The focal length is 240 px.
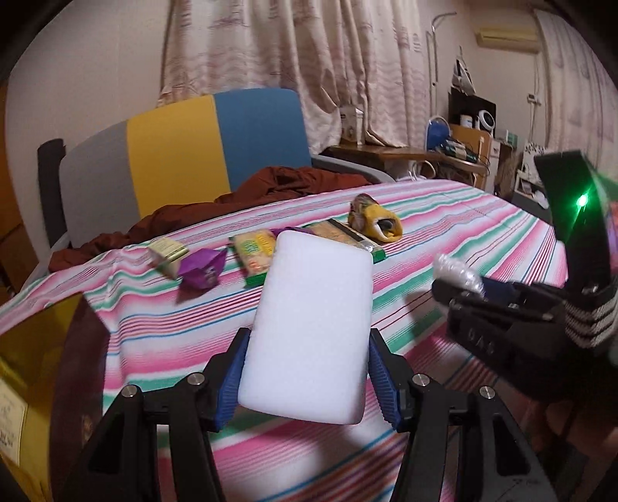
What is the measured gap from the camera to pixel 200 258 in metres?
0.209

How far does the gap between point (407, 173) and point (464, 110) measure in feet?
5.032

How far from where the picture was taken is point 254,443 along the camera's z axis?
108mm

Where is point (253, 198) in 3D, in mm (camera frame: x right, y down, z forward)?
(-126, -167, 529)

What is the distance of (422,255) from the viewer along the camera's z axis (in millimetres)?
271

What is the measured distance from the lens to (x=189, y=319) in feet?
0.640

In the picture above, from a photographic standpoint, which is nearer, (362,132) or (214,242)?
(214,242)

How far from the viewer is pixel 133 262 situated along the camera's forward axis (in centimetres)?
29.0

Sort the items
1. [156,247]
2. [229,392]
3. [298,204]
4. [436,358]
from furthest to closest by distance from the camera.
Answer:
[298,204] > [156,247] > [436,358] > [229,392]

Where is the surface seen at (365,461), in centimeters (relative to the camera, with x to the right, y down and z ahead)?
(3.2, 10.6, 9.6)

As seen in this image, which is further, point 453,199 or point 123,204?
point 123,204

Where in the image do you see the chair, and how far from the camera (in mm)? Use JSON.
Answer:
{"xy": [174, 155], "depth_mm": 712}

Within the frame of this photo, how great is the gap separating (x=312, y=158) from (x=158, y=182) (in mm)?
655

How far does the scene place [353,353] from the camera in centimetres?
9.9

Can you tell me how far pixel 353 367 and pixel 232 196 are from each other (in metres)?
0.546

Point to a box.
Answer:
[43,386]

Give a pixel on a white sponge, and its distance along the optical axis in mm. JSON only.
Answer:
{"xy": [313, 324], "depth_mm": 103}

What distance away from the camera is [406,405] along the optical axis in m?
0.064

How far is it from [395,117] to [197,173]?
1199 millimetres

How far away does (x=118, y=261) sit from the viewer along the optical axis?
0.277 metres

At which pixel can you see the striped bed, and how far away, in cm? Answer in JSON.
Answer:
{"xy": [444, 232], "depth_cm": 32.1}
